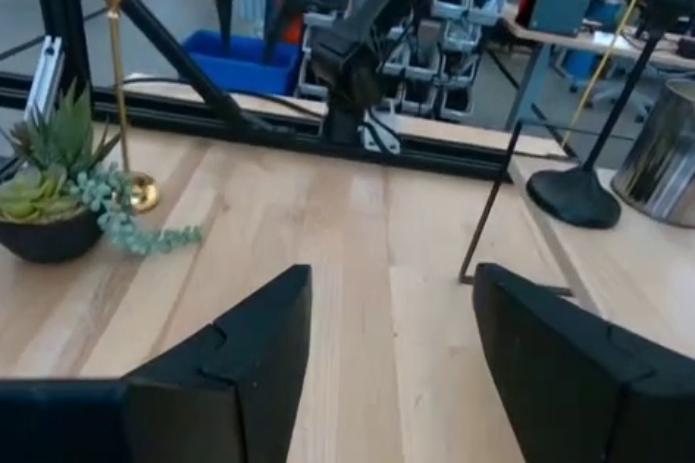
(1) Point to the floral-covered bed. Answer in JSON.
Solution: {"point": null}
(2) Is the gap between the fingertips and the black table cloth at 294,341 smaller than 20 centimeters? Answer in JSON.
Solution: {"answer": null}
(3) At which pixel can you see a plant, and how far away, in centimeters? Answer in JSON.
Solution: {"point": [41, 191], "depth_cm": 39}
